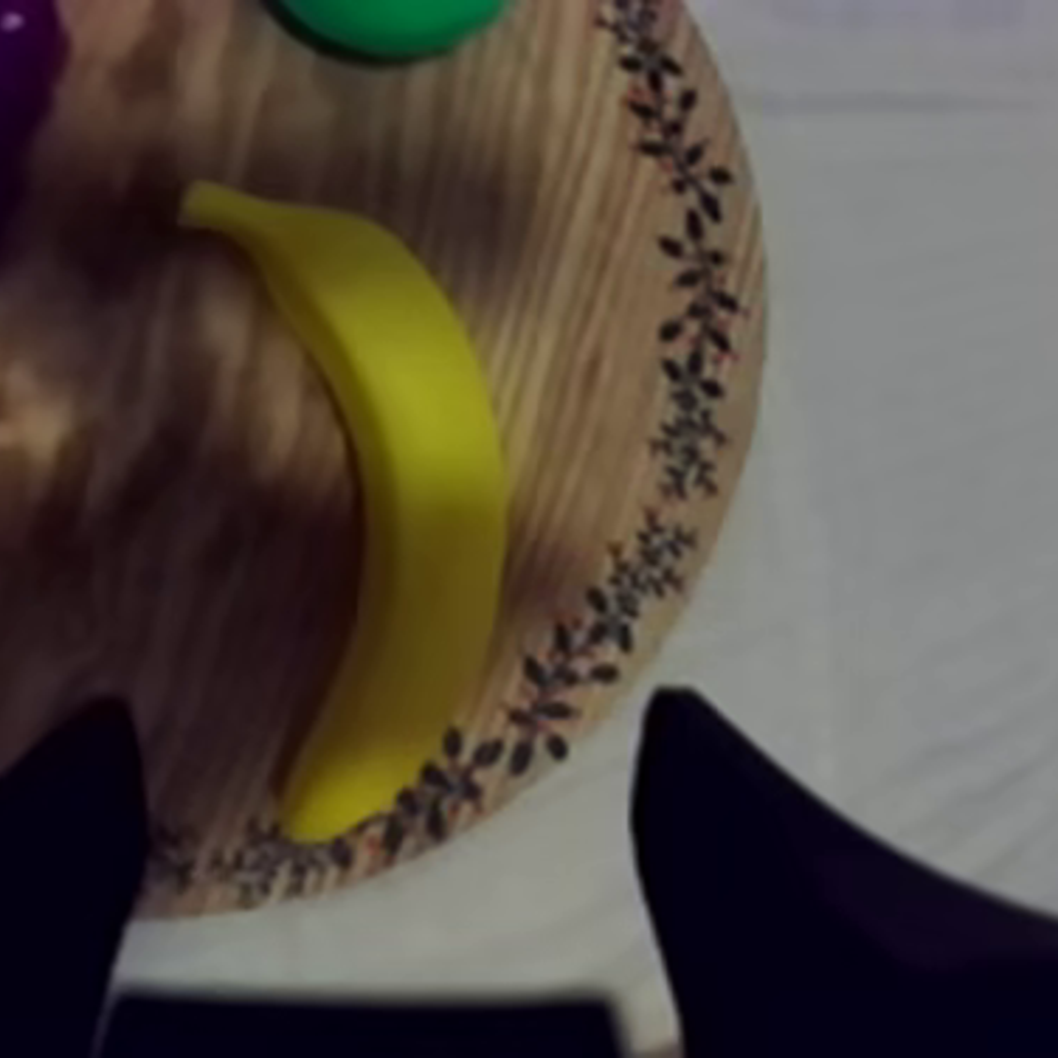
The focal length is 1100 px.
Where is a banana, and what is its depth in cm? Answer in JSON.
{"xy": [406, 493], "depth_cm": 22.4}
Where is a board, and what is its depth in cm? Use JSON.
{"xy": [133, 367], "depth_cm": 23.7}
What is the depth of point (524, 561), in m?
0.26
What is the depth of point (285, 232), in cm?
22.5
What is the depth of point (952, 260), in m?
0.32
